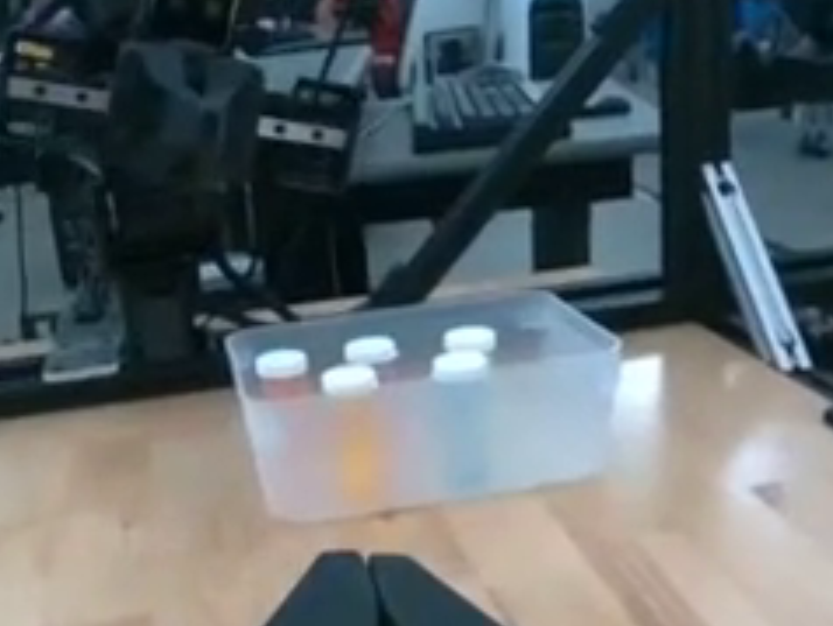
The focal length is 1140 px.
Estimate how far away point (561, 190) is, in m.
1.113
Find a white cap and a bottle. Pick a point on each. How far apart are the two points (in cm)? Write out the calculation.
White cap: at (348, 382), depth ~ 54.4 cm
Bottle: at (456, 368), depth ~ 53.1 cm
Gap in the image plane ~ 5.0 cm
Depth gap = 54.4 - 53.1 = 1.3 cm
Straight-line distance = sqrt(gap in the image plane**2 + depth gap**2) = sqrt(5.0**2 + 1.3**2) = 5.2 cm
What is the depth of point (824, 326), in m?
0.779
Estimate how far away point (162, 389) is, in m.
0.748
